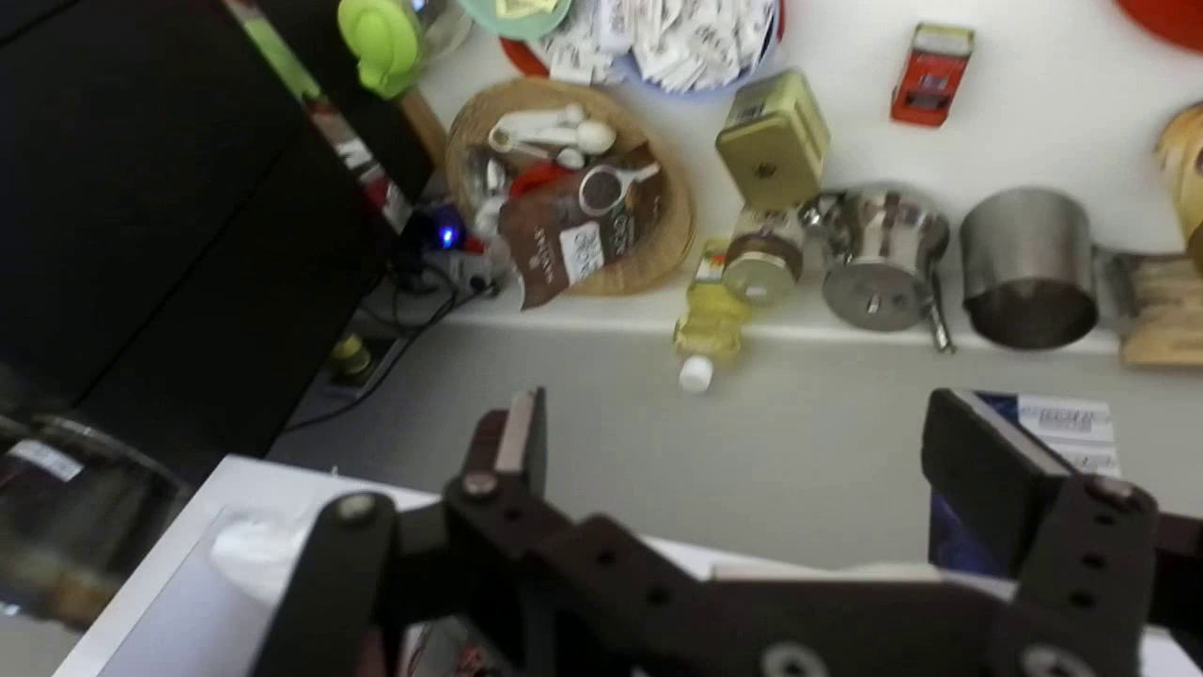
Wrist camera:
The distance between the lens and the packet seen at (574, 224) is 70 centimetres.
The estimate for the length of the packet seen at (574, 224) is 18 centimetres.
